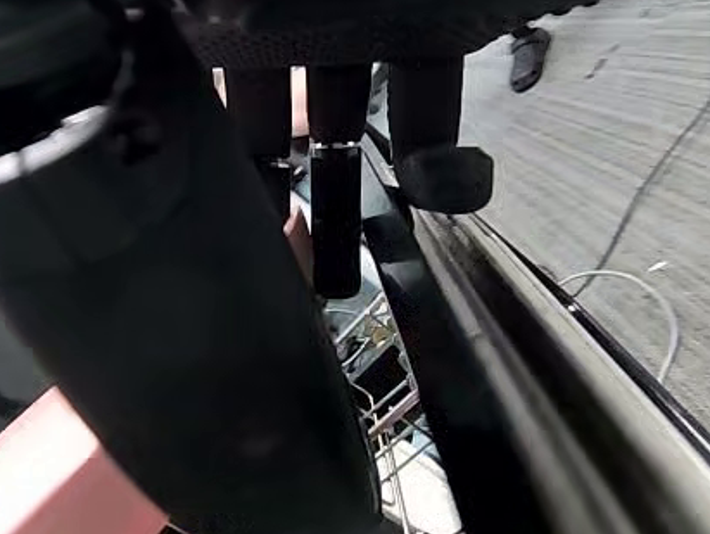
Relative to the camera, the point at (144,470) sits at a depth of 6 centimeters.
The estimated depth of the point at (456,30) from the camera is 7 centimeters.
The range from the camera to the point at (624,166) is 95 centimeters.
